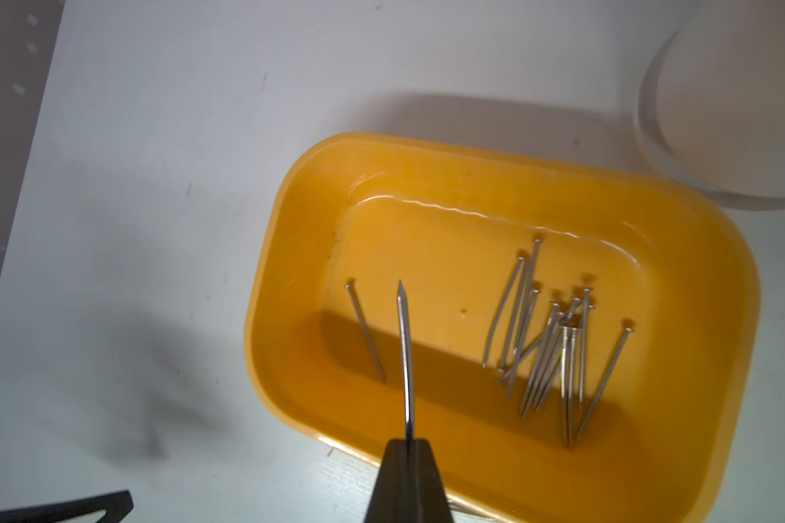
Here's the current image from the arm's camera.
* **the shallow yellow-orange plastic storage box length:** 241 mm.
